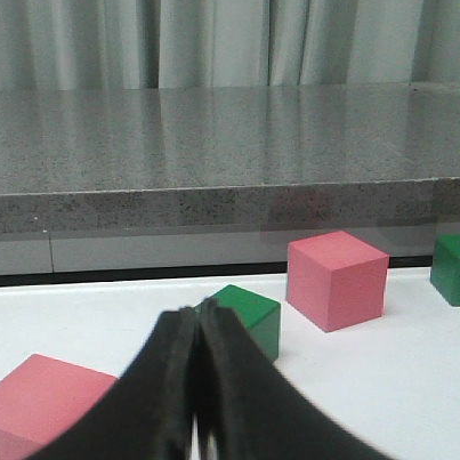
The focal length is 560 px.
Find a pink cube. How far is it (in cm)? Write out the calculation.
Pixel: (336, 277)
Edges: (288, 279), (385, 282)
Apparent span = √((385 − 288)² + (282 − 279)²) = 97 px
True span ≈ 8.1 cm
Distance from the camera = focal length × true span ÷ apparent span = 560 × 8.1 ÷ 97 = 46.8 cm
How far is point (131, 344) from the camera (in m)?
0.459
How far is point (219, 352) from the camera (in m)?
0.099
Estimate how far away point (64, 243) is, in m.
0.551
